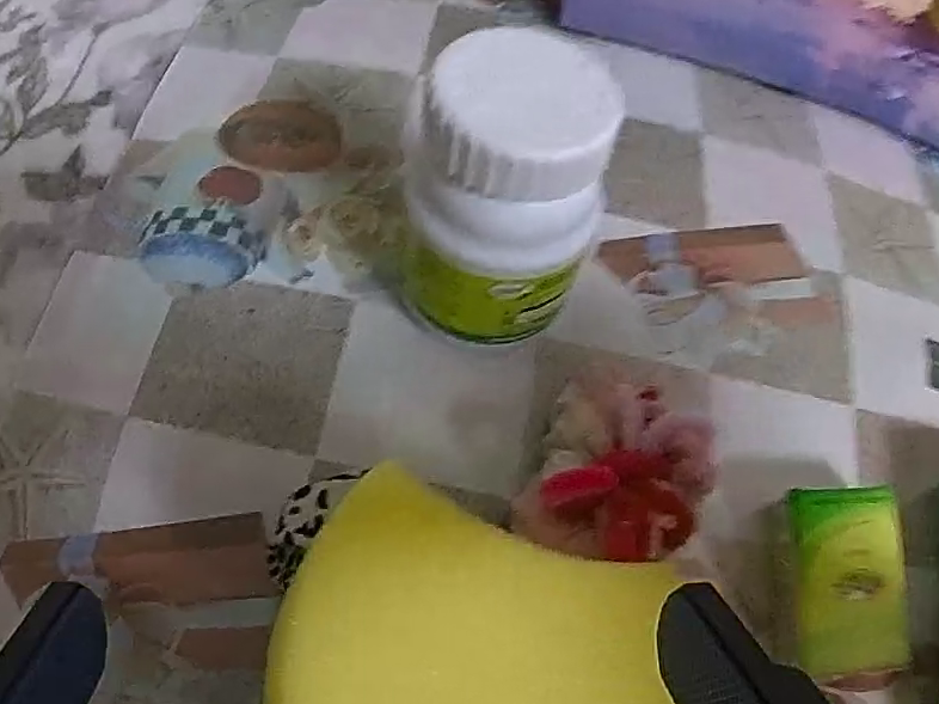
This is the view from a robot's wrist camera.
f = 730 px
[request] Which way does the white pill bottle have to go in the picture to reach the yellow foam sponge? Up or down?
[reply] down
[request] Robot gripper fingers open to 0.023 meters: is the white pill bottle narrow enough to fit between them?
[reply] no
